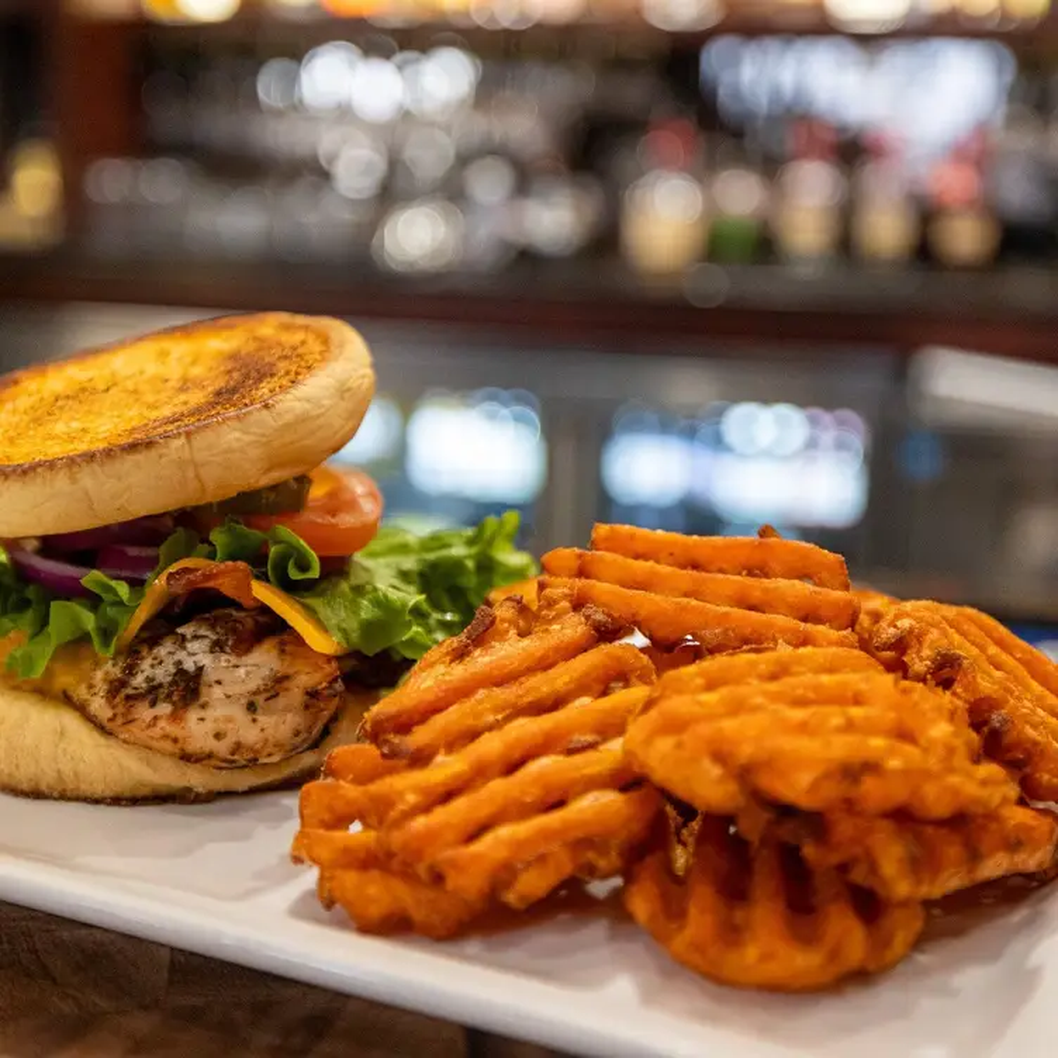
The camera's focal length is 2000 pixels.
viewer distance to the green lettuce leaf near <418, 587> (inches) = 20.5
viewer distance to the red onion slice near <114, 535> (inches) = 18.5
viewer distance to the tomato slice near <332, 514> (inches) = 19.1
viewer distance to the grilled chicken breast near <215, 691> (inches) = 17.5
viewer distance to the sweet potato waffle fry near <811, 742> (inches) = 14.2
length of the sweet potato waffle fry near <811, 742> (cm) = 6.8
